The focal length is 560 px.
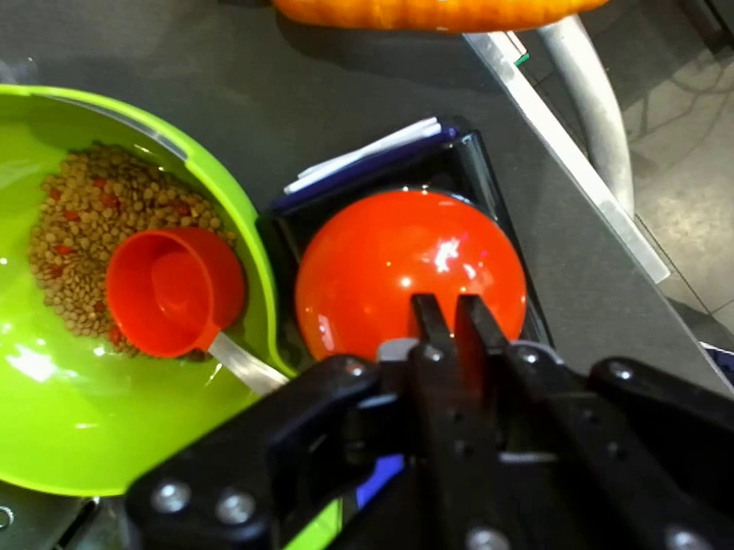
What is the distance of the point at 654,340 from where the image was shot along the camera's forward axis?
1.024 ft

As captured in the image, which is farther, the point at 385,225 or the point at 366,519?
the point at 385,225

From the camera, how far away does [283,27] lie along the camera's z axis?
0.893ft

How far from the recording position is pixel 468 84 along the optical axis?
0.897 feet

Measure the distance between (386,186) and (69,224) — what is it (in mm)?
190

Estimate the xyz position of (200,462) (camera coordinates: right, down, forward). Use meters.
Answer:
(-0.027, 0.031, 0.090)

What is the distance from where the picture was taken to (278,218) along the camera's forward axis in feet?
0.77

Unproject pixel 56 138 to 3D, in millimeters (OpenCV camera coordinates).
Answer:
(-151, -66, 268)

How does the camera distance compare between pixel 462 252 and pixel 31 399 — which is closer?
pixel 462 252

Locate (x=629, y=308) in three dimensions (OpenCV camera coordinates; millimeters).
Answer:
(141, 18, 307)

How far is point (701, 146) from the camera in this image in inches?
43.71

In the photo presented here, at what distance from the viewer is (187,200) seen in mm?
293

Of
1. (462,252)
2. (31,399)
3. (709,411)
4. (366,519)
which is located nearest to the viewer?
(366,519)

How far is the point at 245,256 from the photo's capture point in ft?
0.99

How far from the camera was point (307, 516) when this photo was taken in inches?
4.23

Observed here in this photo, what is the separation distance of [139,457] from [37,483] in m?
0.05

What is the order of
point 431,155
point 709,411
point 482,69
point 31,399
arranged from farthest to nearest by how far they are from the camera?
point 31,399 > point 482,69 > point 431,155 > point 709,411

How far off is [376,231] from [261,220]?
0.08 metres

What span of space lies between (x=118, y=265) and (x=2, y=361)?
0.09m

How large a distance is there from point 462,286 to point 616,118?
0.802 feet

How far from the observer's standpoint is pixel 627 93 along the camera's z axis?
109.2 cm

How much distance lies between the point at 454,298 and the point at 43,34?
0.26 m

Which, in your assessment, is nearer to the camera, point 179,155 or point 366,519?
point 366,519
